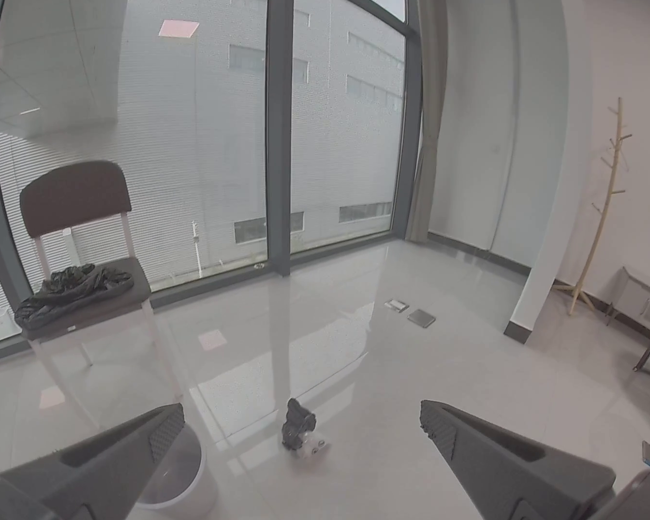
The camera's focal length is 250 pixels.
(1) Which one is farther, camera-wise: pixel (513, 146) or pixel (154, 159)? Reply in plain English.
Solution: Comparing how far pixel (513, 146) and pixel (154, 159) are from the camera, the farther is pixel (513, 146).
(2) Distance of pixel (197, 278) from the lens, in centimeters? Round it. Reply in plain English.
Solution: The photo places pixel (197, 278) at a depth of 140 centimeters.
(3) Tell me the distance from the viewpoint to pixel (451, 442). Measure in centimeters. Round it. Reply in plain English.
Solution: The range from the camera to pixel (451, 442) is 7 centimeters.
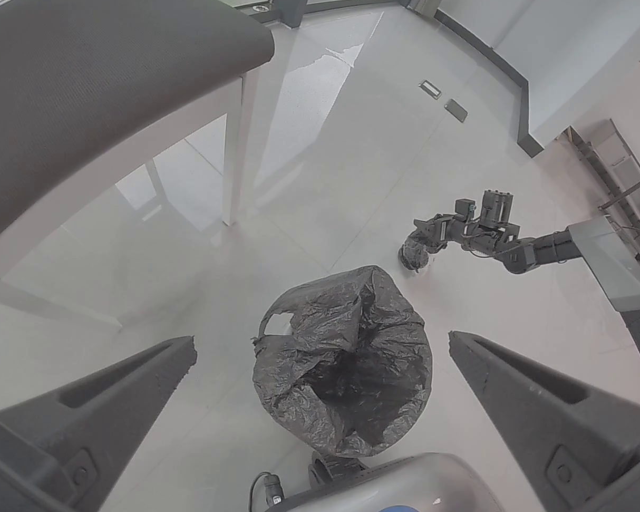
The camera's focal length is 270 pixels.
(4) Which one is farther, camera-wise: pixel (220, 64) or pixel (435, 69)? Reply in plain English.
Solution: Comparing how far pixel (220, 64) and pixel (435, 69) are from the camera, the farther is pixel (435, 69).
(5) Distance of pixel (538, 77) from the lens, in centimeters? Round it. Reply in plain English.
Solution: The photo places pixel (538, 77) at a depth of 158 centimeters.
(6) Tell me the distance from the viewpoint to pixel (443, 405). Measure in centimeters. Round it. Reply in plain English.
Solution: The range from the camera to pixel (443, 405) is 63 centimeters.
